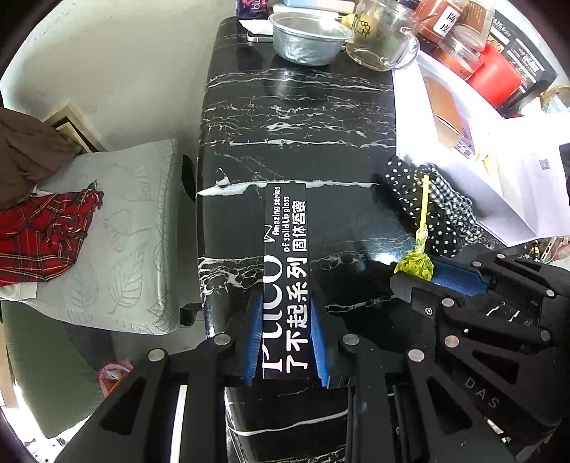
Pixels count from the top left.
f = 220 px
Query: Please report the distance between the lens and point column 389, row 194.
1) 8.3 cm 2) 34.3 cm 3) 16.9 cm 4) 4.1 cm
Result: 3) 16.9 cm
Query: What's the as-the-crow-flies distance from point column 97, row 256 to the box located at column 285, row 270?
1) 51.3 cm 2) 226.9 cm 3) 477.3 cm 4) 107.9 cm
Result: 1) 51.3 cm
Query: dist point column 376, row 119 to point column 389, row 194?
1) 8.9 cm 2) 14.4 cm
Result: 1) 8.9 cm
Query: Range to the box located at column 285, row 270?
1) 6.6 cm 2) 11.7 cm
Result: 2) 11.7 cm
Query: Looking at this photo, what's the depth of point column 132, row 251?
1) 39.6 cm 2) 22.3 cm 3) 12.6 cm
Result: 1) 39.6 cm
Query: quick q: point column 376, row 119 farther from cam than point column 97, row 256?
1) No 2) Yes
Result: 1) No
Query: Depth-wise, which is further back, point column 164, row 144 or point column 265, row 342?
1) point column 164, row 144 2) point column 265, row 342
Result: 1) point column 164, row 144
